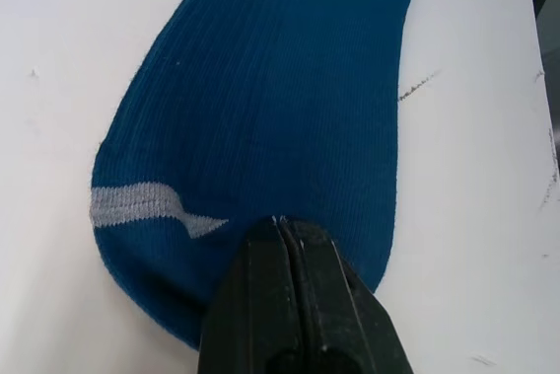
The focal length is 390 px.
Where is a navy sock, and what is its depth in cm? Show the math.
Position in the image: (258, 110)
Endpoints: (111, 124), (396, 161)
Apparent size = √((396 - 111)² + (161 - 124)²) = 287 px
True size ≈ 8.1 cm
Depth = focal length · true size / apparent size = 390 · 8.1 / 287 = 11.0 cm
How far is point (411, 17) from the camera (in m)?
0.143
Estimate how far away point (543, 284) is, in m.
0.100
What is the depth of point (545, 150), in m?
0.118
